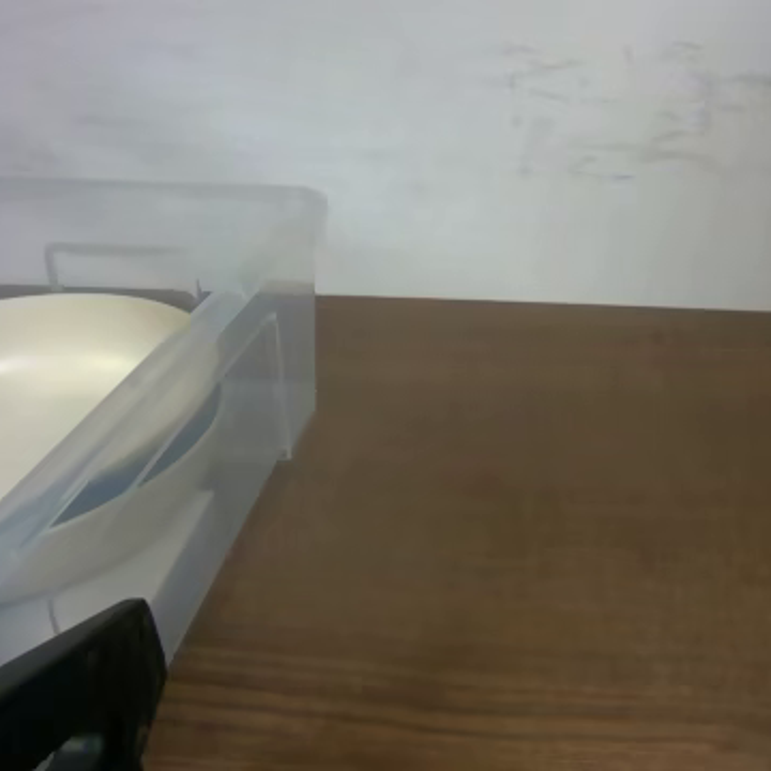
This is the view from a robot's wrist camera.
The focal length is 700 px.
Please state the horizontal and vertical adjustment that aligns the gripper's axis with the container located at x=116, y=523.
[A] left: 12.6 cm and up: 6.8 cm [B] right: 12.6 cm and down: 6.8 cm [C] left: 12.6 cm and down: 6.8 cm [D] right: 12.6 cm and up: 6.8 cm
[C] left: 12.6 cm and down: 6.8 cm
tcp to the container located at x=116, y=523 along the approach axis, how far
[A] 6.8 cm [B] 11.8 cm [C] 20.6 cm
[B] 11.8 cm
